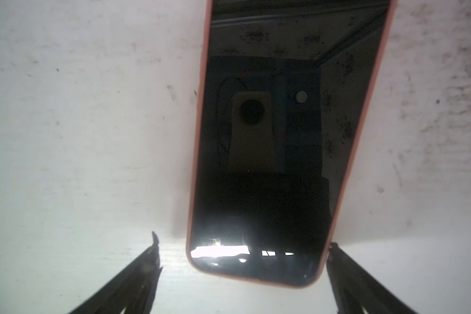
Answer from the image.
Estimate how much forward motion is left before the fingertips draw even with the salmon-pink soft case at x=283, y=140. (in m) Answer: Roughly 0.017 meters.
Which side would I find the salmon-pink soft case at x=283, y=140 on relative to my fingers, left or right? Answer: Right.
